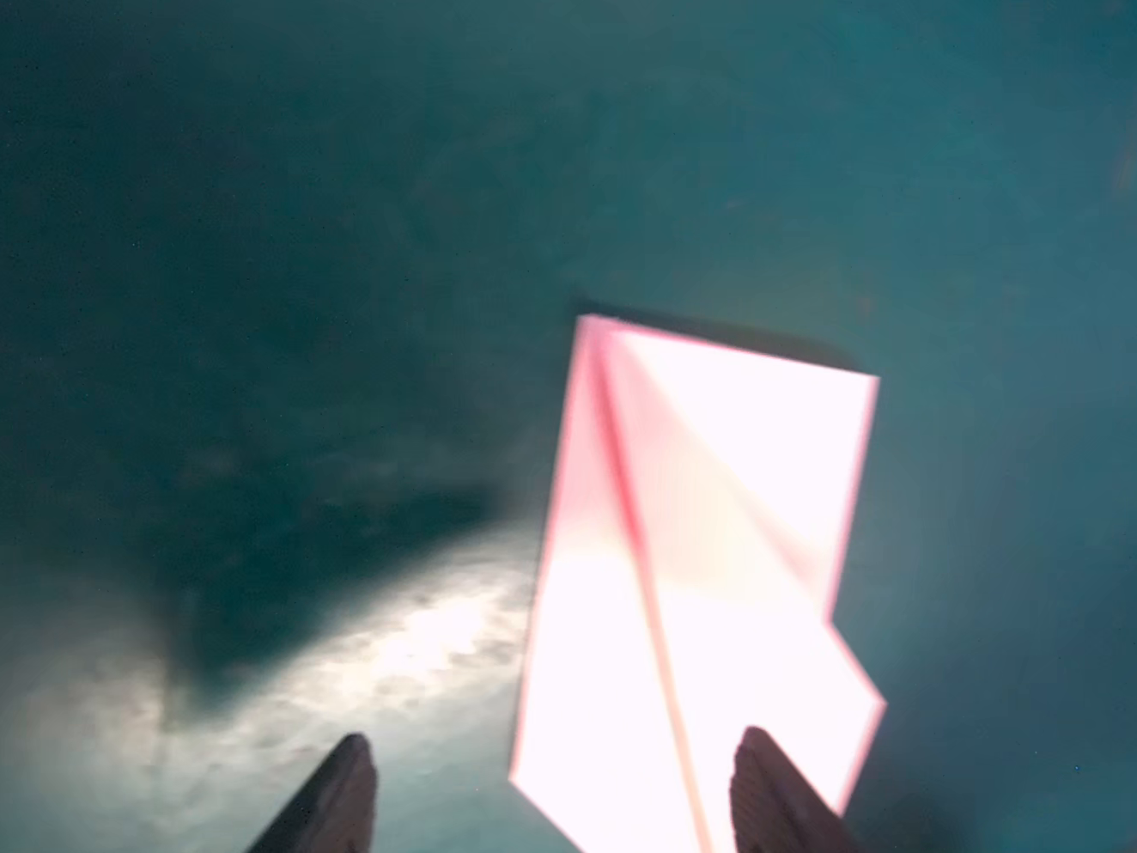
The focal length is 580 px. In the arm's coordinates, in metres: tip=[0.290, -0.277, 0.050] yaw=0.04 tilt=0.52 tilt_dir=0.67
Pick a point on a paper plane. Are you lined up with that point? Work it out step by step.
Paper plane: at (692, 572)
Going straight down, the gripper lands at: (474, 612)
Gap right in the picture ~ 0.059 m
Gap up in the picture ~ -0.002 m
Picture right, in the arm's axes = (cos(yaw), sin(yaw)) = (cos(0.04), sin(0.04)) = (0.999, 0.040)
Picture up, in the arm's axes = (-sin(yaw), cos(yaw)) = (-0.040, 0.999)
Move = gap right * picture right + gap up * picture up = 0.059 * (0.999, 0.040) + (-0.002) * (-0.040, 0.999) = (0.059, 0.000) m
Target = tip + move = (0.290, -0.277) + (0.059, 0.000) = (0.349, -0.277) m
Distance to move = sqrt(0.059**2 + 0.000**2) = 0.059 m
Lined up (within 0.02 m)? 0.059 >= 0.02, so no
